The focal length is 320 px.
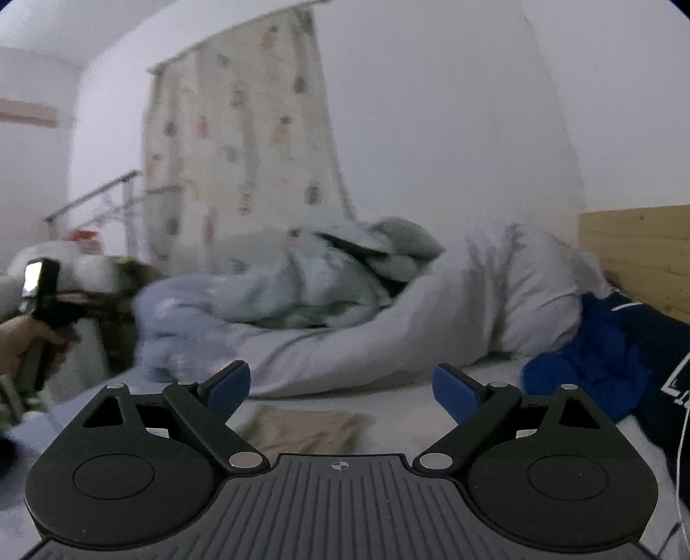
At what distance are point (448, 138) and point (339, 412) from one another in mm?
1103

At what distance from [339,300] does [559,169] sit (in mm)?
1089

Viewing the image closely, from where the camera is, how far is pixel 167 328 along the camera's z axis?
0.925m

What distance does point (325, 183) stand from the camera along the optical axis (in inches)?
52.79

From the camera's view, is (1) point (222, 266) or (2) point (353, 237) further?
(1) point (222, 266)

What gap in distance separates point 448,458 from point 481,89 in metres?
1.466

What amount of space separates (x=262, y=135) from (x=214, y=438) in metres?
1.539

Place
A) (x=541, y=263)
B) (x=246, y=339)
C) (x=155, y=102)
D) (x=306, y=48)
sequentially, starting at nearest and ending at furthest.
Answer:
(x=541, y=263) < (x=246, y=339) < (x=306, y=48) < (x=155, y=102)

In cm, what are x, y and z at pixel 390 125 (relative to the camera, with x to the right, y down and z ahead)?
(20.6, -67.5, 122.5)

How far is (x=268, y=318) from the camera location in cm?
90.6

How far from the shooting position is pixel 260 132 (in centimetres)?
137.0

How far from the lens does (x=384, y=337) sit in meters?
0.720

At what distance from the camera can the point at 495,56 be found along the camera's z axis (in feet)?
3.396

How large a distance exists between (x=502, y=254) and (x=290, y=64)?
1.293 m

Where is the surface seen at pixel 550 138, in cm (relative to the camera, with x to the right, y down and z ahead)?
(88.0, -62.6, 105.2)

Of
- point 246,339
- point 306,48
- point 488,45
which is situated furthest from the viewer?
point 306,48

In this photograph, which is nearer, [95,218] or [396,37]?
[396,37]

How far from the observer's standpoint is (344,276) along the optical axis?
30.81 inches

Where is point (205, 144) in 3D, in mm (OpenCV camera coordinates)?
(-690, -726, 1438)

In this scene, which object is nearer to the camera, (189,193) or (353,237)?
(353,237)

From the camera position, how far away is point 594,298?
0.700m

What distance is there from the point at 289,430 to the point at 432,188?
1035mm

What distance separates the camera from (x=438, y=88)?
1.141 m
